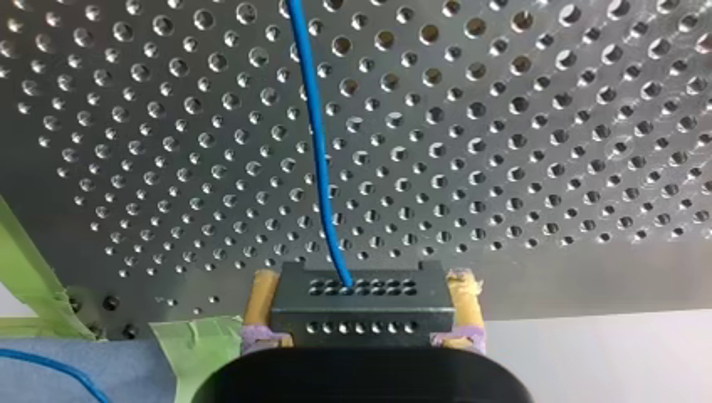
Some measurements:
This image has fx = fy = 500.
the black connector at (x=361, y=311) depth	108 mm
spatial distance the black connector at (x=361, y=311) to the point at (x=487, y=93)	169 mm
the point at (x=487, y=93) depth from viewpoint	244 mm
sensor-to-point at (x=167, y=187) distance	290 mm
the point at (x=610, y=328) depth estimate	337 mm
line length the point at (x=167, y=187) to the point at (x=126, y=314)	124 mm
camera depth of the point at (x=533, y=334)	346 mm
depth at the point at (x=167, y=287)	341 mm
